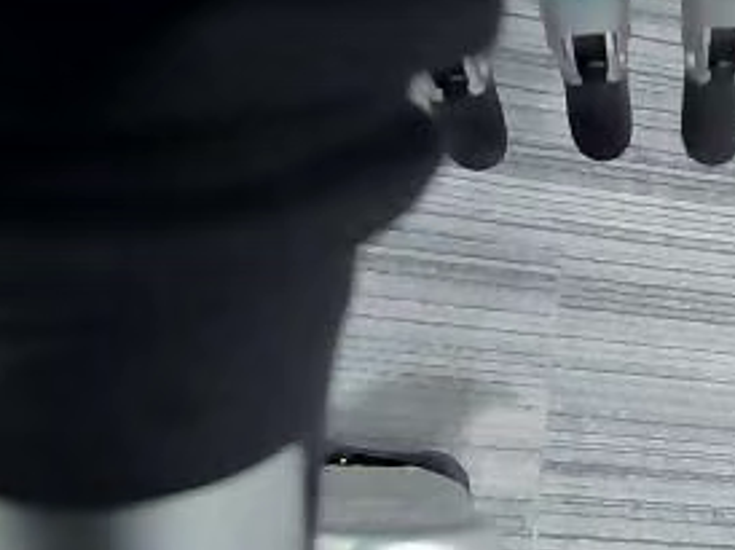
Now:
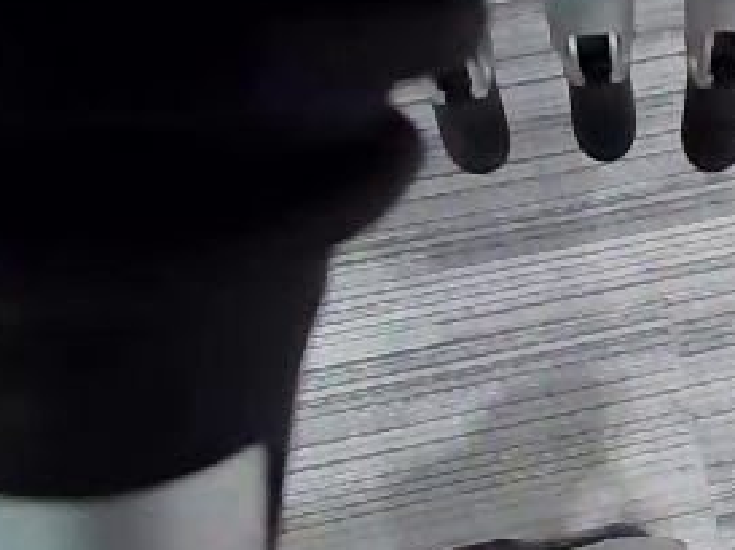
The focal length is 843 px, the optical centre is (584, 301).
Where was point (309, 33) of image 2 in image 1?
on the gripper
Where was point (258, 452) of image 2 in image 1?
on the gripper
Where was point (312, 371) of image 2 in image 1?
hidden
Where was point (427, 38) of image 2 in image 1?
on the gripper
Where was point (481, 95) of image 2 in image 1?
on the gripper
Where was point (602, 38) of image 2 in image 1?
on the gripper
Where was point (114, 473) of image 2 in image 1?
on the gripper
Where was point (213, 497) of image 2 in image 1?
on the gripper
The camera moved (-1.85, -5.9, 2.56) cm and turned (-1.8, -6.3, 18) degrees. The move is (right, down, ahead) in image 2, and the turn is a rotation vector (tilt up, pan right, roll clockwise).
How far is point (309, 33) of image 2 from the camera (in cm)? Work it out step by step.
Same point in image 1: it moves with the camera, so can't triangulate
Estimated depth ≈ 4.9 cm
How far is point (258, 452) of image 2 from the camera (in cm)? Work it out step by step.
Same point in image 1: it moves with the camera, so can't triangulate
Estimated depth ≈ 5.9 cm
